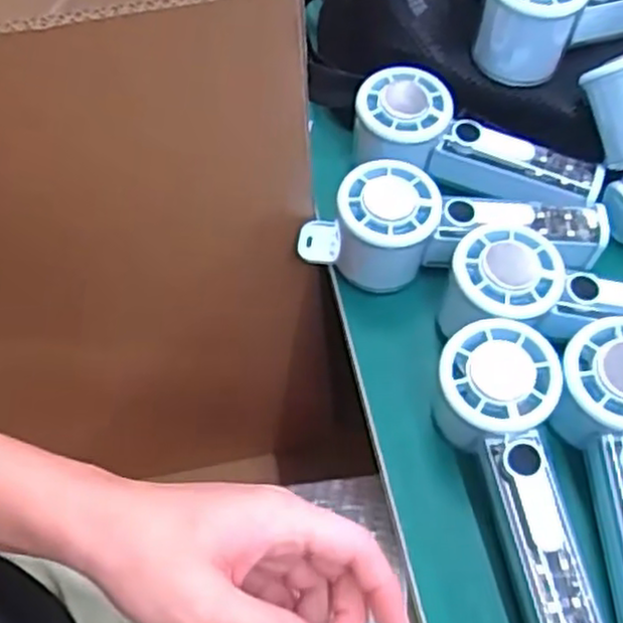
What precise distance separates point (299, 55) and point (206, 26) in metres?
0.044

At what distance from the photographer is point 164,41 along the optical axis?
0.340 metres

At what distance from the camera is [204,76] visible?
0.352 metres

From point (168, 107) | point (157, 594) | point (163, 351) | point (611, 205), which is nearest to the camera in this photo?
point (157, 594)

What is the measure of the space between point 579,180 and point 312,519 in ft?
0.863

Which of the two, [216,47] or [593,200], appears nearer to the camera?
[216,47]

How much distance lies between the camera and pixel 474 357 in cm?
36.6

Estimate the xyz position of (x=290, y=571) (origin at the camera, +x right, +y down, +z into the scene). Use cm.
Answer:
(-1.0, 11.9, 34.6)

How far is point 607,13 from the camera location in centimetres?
45.4

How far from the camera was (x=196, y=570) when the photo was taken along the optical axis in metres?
0.300

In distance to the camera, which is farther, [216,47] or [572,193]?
[572,193]

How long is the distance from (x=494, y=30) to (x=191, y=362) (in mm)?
310

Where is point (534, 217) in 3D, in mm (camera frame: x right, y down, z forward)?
(126, -53, 425)

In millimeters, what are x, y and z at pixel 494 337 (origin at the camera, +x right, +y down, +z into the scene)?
(90, 13, 370)

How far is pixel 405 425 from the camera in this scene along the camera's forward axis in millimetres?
420

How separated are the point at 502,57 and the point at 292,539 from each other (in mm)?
332

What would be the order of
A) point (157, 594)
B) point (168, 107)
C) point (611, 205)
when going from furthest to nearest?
point (611, 205) > point (168, 107) > point (157, 594)

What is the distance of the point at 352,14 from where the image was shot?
509 millimetres

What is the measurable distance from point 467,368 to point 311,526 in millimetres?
110

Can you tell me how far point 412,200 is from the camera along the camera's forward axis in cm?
42.2

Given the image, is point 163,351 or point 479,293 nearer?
point 479,293

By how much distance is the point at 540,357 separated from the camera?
365 millimetres

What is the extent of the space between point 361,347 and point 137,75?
19.4 centimetres
